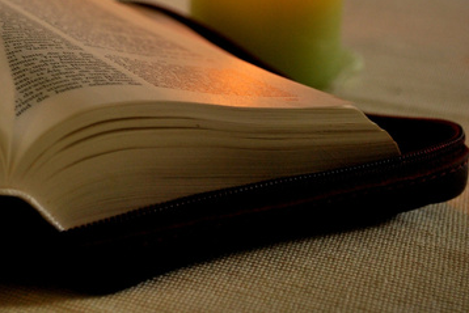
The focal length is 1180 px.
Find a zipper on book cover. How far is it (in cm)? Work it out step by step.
Position in the image: (263, 185)
Endpoints: (67, 232), (464, 146)
Size in pixels = √((464 - 67)² + (232 - 146)²) = 406 px
Actual size ≈ 12.5 cm
Depth = focal length × actual size / size in pixels = 1180 × 12.5 / 406 = 36.3 cm
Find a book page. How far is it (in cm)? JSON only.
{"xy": [113, 54], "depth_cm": 38.6}
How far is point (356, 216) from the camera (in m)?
0.363
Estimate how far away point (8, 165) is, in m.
0.332
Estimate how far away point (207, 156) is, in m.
0.350
